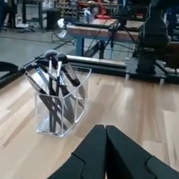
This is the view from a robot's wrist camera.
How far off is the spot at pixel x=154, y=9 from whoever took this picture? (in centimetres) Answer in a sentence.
Looking through the camera, the spot at pixel x=154, y=9 is about 36.7 centimeters away.

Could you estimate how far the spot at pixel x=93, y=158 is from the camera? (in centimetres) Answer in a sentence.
Looking through the camera, the spot at pixel x=93, y=158 is about 7.1 centimeters away.

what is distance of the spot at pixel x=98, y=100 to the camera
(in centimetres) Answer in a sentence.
The distance between the lens and the spot at pixel x=98, y=100 is 57.0 centimeters.

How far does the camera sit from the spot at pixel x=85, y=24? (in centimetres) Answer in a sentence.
The estimated depth of the spot at pixel x=85, y=24 from the camera is 185.7 centimeters.

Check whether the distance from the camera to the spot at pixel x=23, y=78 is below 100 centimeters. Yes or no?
yes

